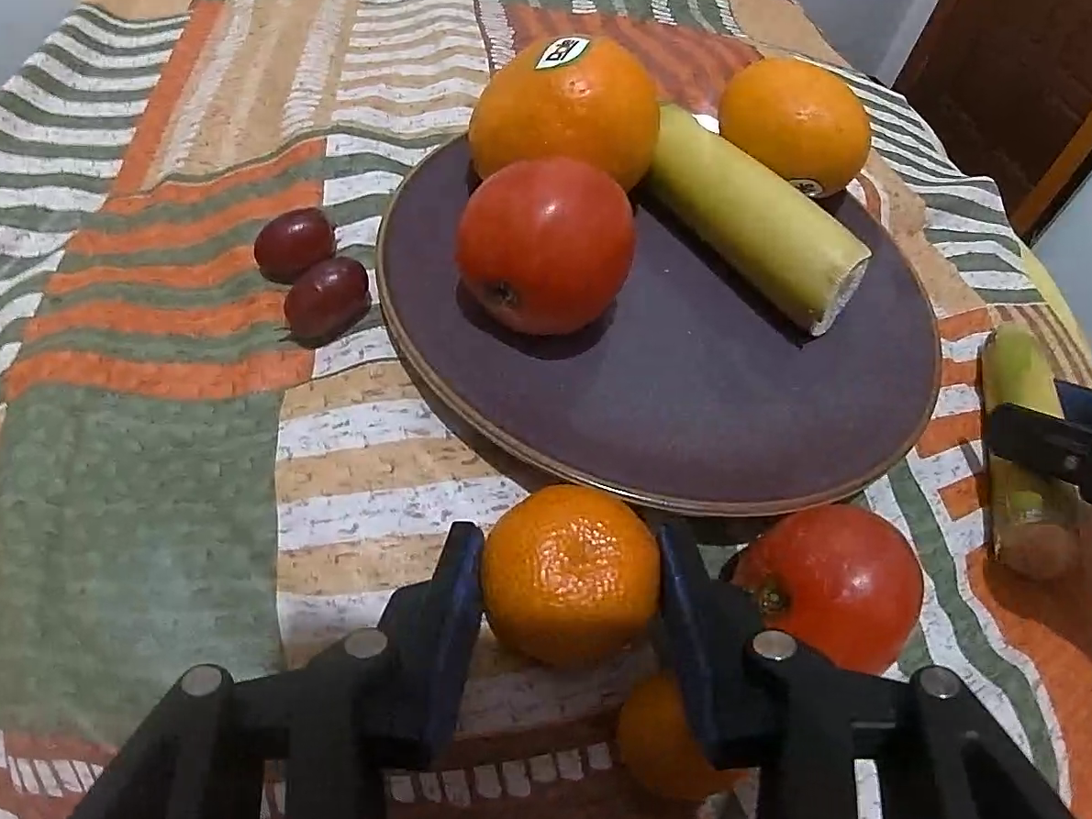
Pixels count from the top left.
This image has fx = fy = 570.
Q1. Range to the patterned cloth at (140, 446) in metres? Answer in a sentence.
A1. It's roughly 0.121 m from the lens.

Q2. If you stretched a string from the dark purple plate at (663, 409) straight to the patterned cloth at (140, 446), how long would it be in metres? Tell me briefly.
A2. Somewhere around 0.148 m.

Q3. the red tomato at (544, 246), width
Use metres. Answer in a sentence.
A3. I'd say 0.047 m.

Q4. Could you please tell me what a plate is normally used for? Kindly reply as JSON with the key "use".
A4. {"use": "holding or serving food"}

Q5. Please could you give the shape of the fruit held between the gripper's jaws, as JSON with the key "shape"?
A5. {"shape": "round"}

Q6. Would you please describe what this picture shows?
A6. A gripper holds an orange citrus fruit above a patterned cloth, with a dark plate of produce and other pieces of produce lying around it.

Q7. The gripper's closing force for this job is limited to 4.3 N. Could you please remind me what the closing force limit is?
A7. The closing force limit is 4.3 N.

